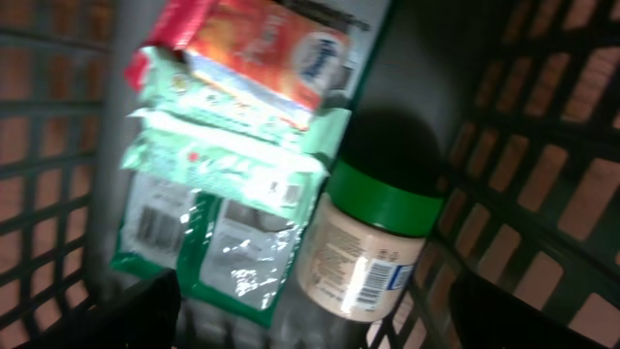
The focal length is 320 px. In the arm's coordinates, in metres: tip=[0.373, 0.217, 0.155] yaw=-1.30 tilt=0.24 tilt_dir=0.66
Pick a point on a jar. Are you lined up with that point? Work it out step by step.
Jar: at (369, 229)
Going straight down, the gripper lands at: (325, 198)
Offset right in the picture ≈ 0.024 m
Offset up in the picture ≈ -0.011 m
Picture right, in the arm's axes = (cos(yaw), sin(yaw)) = (cos(-1.30), sin(-1.30)) = (0.267, -0.964)
Picture up, in the arm's axes = (-sin(yaw), cos(yaw)) = (0.964, 0.267)
Move = offset right · picture right + offset up · picture up = 0.024 · (0.267, -0.964) + (-0.011) · (0.964, 0.267) = (-0.004, -0.026) m
New position = tip + move = (0.373, 0.217) + (-0.004, -0.026) = (0.369, 0.191) m
Length of the move = √((-0.004)² + (-0.026)²) = 0.026 m
Lined up (within 0.02 m)? 0.026 ≥ 0.02, so no
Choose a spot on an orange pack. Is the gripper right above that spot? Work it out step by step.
Orange pack: at (263, 52)
Going straight down, the gripper lands at: (325, 198)
Offset right in the picture ≈ -0.033 m
Offset up in the picture ≈ 0.079 m
Picture right, in the arm's axes = (cos(yaw), sin(yaw)) = (cos(-1.30), sin(-1.30)) = (0.267, -0.964)
Picture up, in the arm's axes = (-sin(yaw), cos(yaw)) = (0.964, 0.267)
Move = offset right · picture right + offset up · picture up = -0.033 · (0.267, -0.964) + 0.079 · (0.964, 0.267) = (0.067, 0.053) m
New position = tip + move = (0.373, 0.217) + (0.067, 0.053) = (0.440, 0.270) m
Length of the move = √(0.067² + 0.053²) = 0.085 m
Lined up (within 0.02 m)? 0.085 ≥ 0.02, so no
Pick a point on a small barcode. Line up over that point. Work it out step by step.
Small barcode: at (162, 229)
Going straight down, the gripper lands at: (325, 198)
Offset right in the picture ≈ -0.129 m
Offset up in the picture ≈ -0.044 m
Picture right, in the arm's axes = (cos(yaw), sin(yaw)) = (cos(-1.30), sin(-1.30)) = (0.267, -0.964)
Picture up, in the arm's axes = (-sin(yaw), cos(yaw)) = (0.964, 0.267)
Move = offset right · picture right + offset up · picture up = -0.129 · (0.267, -0.964) + (-0.044) · (0.964, 0.267) = (-0.077, 0.113) m
New position = tip + move = (0.373, 0.217) + (-0.077, 0.113) = (0.296, 0.330) m
Length of the move = √((-0.077)² + 0.113²) = 0.137 m
Lined up already (within 0.02 m)? 0.137 ≥ 0.02, so no
